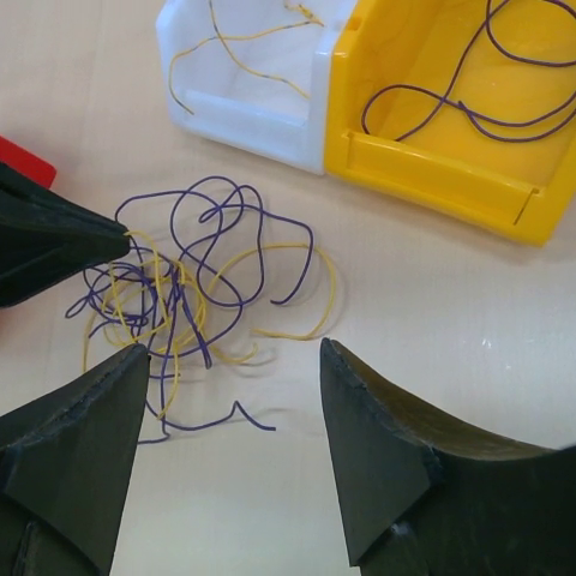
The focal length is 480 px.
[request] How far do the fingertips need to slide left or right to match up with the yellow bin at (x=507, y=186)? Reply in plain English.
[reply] 12.4cm right to line up with the yellow bin at (x=507, y=186).
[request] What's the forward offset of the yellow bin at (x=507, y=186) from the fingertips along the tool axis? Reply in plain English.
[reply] 9.3cm along the approach axis.
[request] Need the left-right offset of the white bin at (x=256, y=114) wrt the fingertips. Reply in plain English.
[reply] It's 1.0cm right.
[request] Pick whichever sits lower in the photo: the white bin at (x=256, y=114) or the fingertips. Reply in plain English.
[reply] In the photo, the fingertips appear lower than the white bin at (x=256, y=114).
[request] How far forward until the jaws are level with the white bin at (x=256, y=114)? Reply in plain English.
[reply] Estimated 18.0cm.
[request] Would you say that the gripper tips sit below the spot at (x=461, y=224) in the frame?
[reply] Yes.
